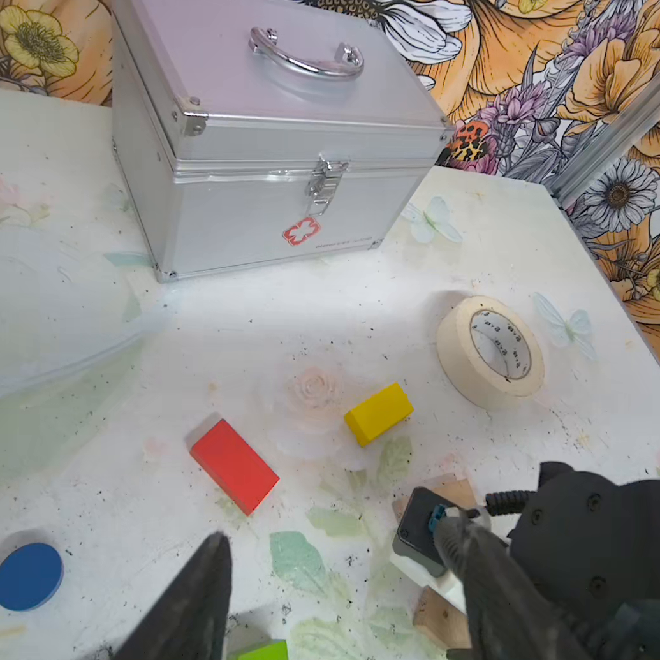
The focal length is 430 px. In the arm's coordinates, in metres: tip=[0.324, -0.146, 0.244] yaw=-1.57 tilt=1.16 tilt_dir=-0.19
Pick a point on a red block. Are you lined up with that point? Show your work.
Red block: pixel (240, 472)
Going straight down, the gripper lands at: (195, 632)
Error right in the image ≈ 0.011 m
Error up in the image ≈ 0.087 m
Image right, in the arm's axes = (cos(yaw), sin(yaw)) = (cos(-1.57), sin(-1.57)) = (0.001, -1.000)
Image up, in the arm's axes = (-sin(yaw), cos(yaw)) = (1.000, 0.001)
Move = error right × image right + error up × image up = 0.011 × (0.001, -1.000) + 0.087 × (1.000, 0.001) = (0.087, -0.011) m
Goal = tip + move = (0.324, -0.146) + (0.087, -0.011) = (0.411, -0.157) m
Length of the move = √(0.087² + (-0.011)²) = 0.088 m
Lined up (within 0.02 m)? 0.088 ≥ 0.02, so no
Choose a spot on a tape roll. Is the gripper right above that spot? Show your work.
Tape roll: pixel (470, 342)
Going straight down, the gripper lands at: (195, 632)
Error right in the image ≈ 0.223 m
Error up in the image ≈ 0.231 m
Image right, in the arm's axes = (cos(yaw), sin(yaw)) = (cos(-1.57), sin(-1.57)) = (0.001, -1.000)
Image up, in the arm's axes = (-sin(yaw), cos(yaw)) = (1.000, 0.001)
Move = error right × image right + error up × image up = 0.223 × (0.001, -1.000) + 0.231 × (1.000, 0.001) = (0.231, -0.223) m
Goal = tip + move = (0.324, -0.146) + (0.231, -0.223) = (0.555, -0.369) m
Length of the move = √(0.231² + (-0.223)²) = 0.321 m
Lined up (within 0.02 m)? 0.321 ≥ 0.02, so no
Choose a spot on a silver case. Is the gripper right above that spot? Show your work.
Silver case: pixel (223, 154)
Going straight down, the gripper lands at: (195, 632)
Error right in the image ≈ -0.050 m, ignoring height (the point only appears right of the landing spot because of the viewpoint)
Error up in the image ≈ 0.240 m
Image right, in the arm's axes = (cos(yaw), sin(yaw)) = (cos(-1.57), sin(-1.57)) = (0.001, -1.000)
Image up, in the arm's axes = (-sin(yaw), cos(yaw)) = (1.000, 0.001)
Move = error right × image right + error up × image up = -0.050 × (0.001, -1.000) + 0.240 × (1.000, 0.001) = (0.240, 0.050) m
Goal = tip + move = (0.324, -0.146) + (0.240, 0.050) = (0.564, -0.096) m
Length of the move = √(0.240² + 0.050²) = 0.245 m
Lined up (within 0.02 m)? 0.245 ≥ 0.02, so no
